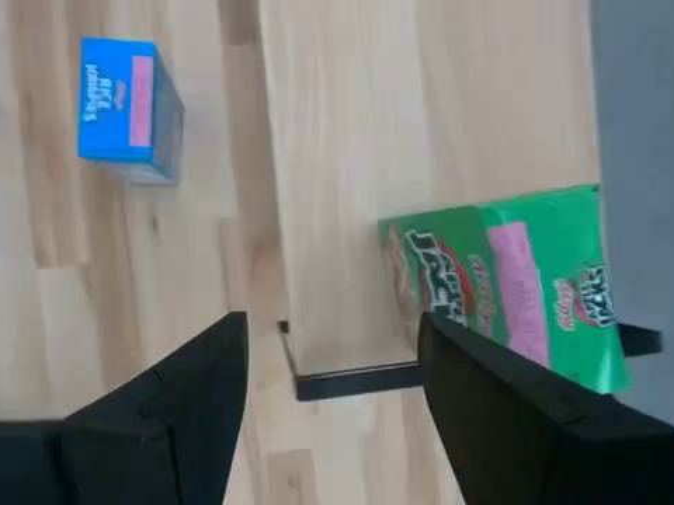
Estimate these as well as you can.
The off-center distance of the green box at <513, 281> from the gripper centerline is 2.2 inches to the right.
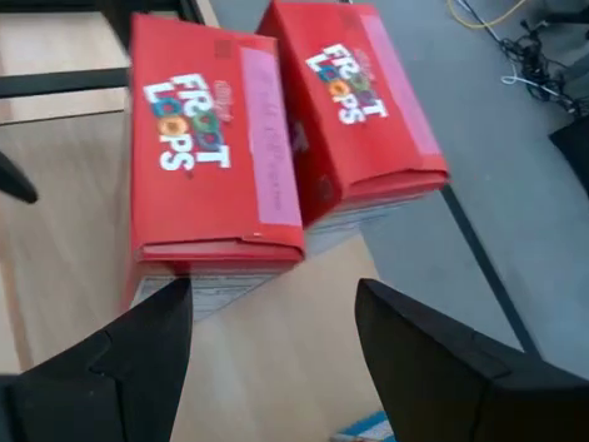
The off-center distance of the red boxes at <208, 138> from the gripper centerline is 0.7 inches to the left.
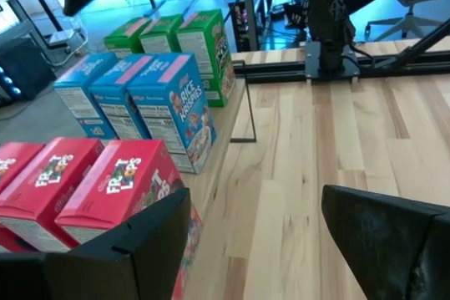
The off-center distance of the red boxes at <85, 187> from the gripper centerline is 4.0 inches to the left.
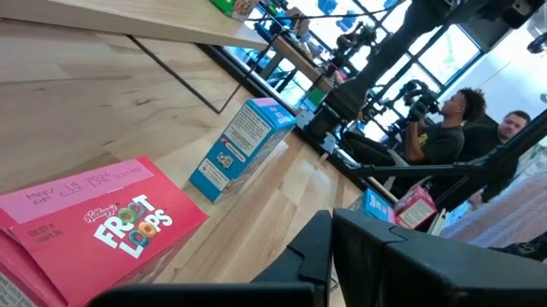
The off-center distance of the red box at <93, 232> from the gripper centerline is 3.1 inches to the left.
